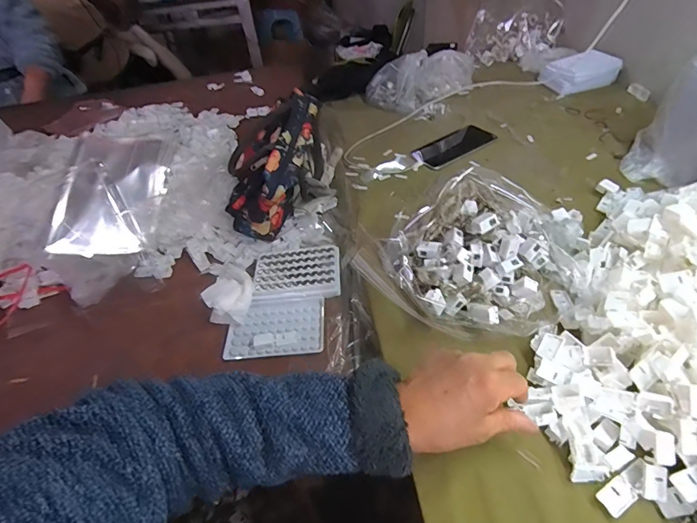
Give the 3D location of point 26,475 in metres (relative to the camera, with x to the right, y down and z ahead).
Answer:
(-0.176, 0.117, 0.224)

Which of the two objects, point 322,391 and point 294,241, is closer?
point 322,391

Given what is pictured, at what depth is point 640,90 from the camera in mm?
834

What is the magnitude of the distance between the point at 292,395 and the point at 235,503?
82.3 centimetres

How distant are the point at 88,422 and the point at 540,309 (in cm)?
46.1

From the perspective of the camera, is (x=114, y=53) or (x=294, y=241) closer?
(x=294, y=241)

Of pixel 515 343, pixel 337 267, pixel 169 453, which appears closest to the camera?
pixel 169 453

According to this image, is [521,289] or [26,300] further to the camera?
[26,300]

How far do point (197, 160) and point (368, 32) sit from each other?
7.091 feet

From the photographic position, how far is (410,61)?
90.1 cm

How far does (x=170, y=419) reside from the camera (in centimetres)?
31.8

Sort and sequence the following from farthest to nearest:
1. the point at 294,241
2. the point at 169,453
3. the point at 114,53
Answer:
the point at 114,53 → the point at 294,241 → the point at 169,453

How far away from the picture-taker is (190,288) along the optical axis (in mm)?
597

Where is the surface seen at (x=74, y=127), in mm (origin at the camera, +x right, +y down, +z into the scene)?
(-743, -362, 1117)

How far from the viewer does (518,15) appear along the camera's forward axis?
1.012 metres

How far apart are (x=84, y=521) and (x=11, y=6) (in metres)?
1.636

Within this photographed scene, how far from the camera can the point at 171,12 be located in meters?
2.217

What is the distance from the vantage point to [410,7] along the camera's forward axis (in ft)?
5.498

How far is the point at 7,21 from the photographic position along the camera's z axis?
48.54 inches

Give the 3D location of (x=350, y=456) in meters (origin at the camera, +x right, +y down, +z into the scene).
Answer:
(0.002, 0.150, 0.317)

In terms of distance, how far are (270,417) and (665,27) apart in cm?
97.9

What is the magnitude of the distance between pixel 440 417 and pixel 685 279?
29.2 cm

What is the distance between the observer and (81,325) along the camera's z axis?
1.886ft
